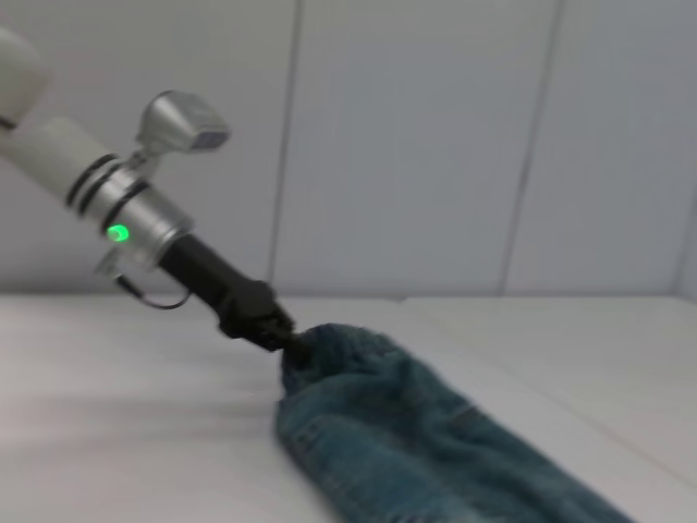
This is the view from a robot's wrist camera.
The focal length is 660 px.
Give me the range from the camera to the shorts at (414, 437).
Approx. 51.7 cm.
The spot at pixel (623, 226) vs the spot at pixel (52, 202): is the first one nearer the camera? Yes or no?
No.
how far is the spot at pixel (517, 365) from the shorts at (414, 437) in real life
Approx. 27.9 cm.
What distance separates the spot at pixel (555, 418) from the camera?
Approx. 62.3 cm.
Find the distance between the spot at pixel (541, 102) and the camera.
Approx. 99.0 cm.
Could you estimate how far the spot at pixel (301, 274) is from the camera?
Approx. 91.1 cm.
